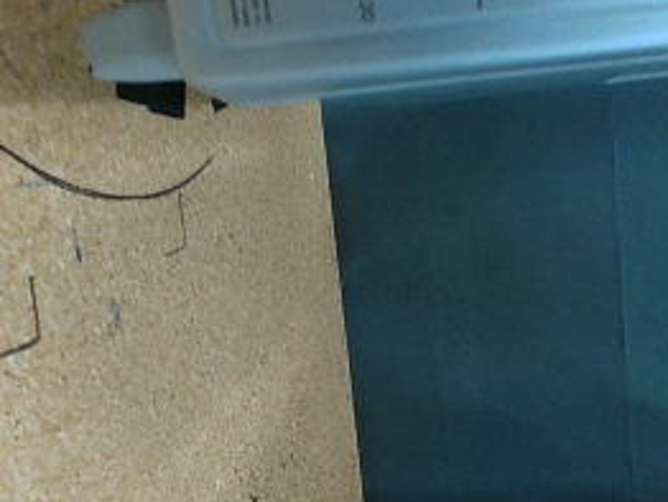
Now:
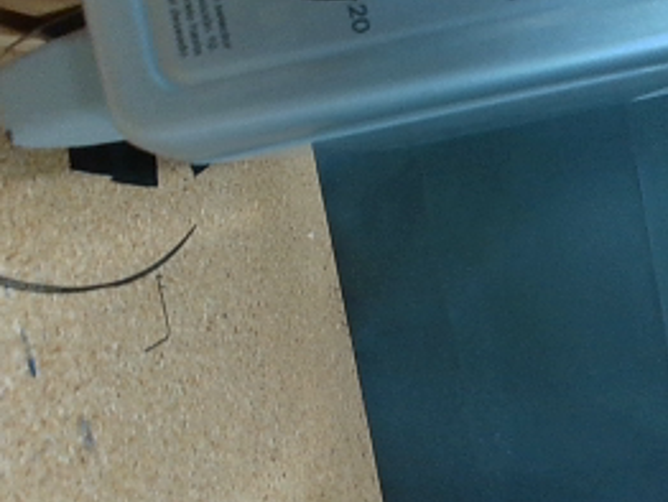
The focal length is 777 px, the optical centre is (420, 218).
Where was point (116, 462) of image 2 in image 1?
[136, 340]
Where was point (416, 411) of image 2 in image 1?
[392, 342]
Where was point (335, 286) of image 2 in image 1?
[329, 224]
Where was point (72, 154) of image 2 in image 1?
[118, 83]
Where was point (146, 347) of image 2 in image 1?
[166, 252]
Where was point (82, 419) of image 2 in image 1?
[114, 301]
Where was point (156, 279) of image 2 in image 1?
[178, 197]
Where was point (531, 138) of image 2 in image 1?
[520, 105]
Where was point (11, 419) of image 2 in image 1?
[61, 291]
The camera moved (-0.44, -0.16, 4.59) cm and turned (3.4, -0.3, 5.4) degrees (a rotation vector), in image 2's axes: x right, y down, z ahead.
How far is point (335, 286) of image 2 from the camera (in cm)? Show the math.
Match in image 1: (329, 224)
Lens distortion: small
With the camera's turn undone = (329, 224) rotated by (-3.4, 0.3, -5.4) degrees = (336, 278)
Parallax in y = 278 - 286 = -8 px, too small to triangulate
Estimated depth ≈ 49.2 cm
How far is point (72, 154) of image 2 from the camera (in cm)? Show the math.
Match in image 1: (118, 83)
Lens distortion: small
With the camera's turn undone = (118, 83) rotated by (-3.4, 0.3, -5.4) degrees = (116, 159)
Parallax in x = 116 - 72 = 44 px
Pixels from centre = 116 - 420 = -304 px
Depth = (focal length · move right - pixels from centre · move ahead) / parallax = (777 · (-0.44) - (-304) · 4.59) / 44 = (-341.88 - (-1395.36)) / 44 = 1053.48 / 44 = 23.9 cm
